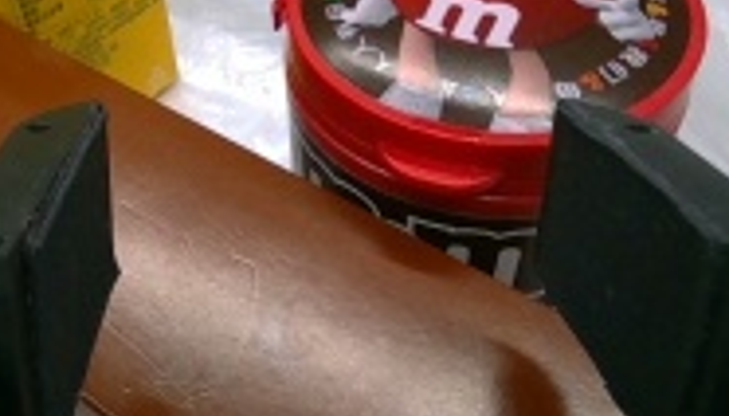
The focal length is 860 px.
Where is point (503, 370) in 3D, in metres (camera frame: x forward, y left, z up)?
(0.116, -0.017, -0.021)

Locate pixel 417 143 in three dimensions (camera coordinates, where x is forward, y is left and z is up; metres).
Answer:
(0.119, -0.007, 0.009)

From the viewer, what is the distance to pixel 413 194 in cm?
12.6

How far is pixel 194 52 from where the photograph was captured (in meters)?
0.230

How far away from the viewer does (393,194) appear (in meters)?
0.127

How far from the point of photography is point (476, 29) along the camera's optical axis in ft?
0.413

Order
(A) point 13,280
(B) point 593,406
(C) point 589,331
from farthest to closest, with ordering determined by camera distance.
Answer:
(B) point 593,406, (C) point 589,331, (A) point 13,280

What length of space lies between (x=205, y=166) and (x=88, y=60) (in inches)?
2.80

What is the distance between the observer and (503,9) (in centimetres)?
12.9

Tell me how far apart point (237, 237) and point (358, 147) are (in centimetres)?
2.3

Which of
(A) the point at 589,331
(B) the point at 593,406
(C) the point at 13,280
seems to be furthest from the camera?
(B) the point at 593,406

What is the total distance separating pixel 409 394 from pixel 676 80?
0.057 m

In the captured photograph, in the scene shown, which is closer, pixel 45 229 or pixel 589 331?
pixel 45 229

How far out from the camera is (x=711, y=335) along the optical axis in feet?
0.248

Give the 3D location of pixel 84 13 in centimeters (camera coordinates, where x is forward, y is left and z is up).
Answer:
(18.1, 6.2, 4.3)

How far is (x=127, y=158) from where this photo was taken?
5.34 inches

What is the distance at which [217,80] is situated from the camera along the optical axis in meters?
0.223

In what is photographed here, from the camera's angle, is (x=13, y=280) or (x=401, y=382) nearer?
(x=13, y=280)

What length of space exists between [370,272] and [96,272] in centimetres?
4.7

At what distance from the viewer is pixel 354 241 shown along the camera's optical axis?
12.7 centimetres

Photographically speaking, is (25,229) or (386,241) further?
(386,241)

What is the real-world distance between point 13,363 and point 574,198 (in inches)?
2.29

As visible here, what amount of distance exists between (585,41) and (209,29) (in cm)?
13.6
